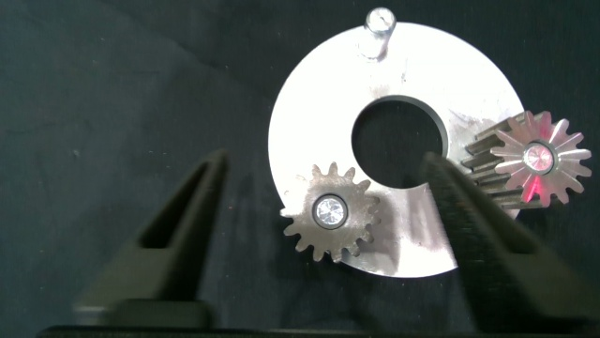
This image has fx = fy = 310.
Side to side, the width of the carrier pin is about 1.5cm.
